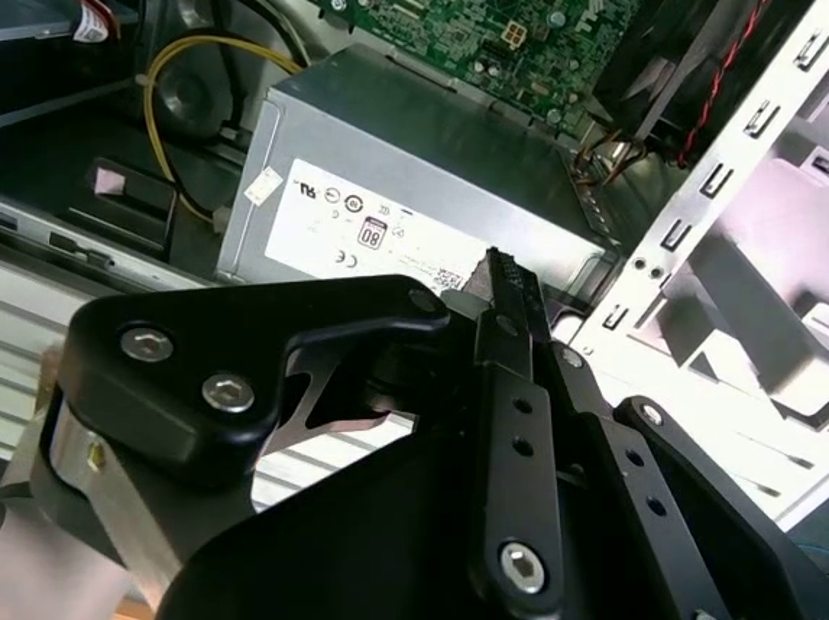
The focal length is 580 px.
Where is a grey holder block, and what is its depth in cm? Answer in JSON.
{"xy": [802, 375], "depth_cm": 25.8}
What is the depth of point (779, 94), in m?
0.171
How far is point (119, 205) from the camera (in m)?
0.218
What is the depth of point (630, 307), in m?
0.214
